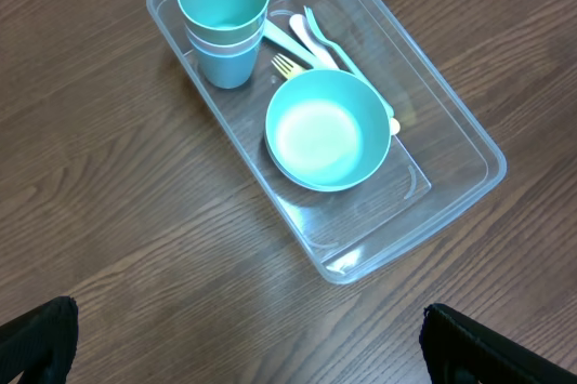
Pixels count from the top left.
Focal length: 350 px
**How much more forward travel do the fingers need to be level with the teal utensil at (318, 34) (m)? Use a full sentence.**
Only counting the approach direction, the teal utensil at (318, 34) is forward of the fingertip plane by 0.376 metres.

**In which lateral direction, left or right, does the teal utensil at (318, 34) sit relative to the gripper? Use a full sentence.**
To grasp the teal utensil at (318, 34), the jaws have to slide right.

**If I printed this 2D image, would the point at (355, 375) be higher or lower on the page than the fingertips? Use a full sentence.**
The point at (355, 375) is lower in the 2D image.

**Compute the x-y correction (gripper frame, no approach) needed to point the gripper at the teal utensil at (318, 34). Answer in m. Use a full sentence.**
In the gripper's own frame, pointing the fingers straight at the teal utensil at (318, 34) calls for a shift of 0.078 metres to the right and 0.056 metres up.

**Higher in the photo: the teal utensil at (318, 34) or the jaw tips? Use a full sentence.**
The teal utensil at (318, 34) is higher in the photo.

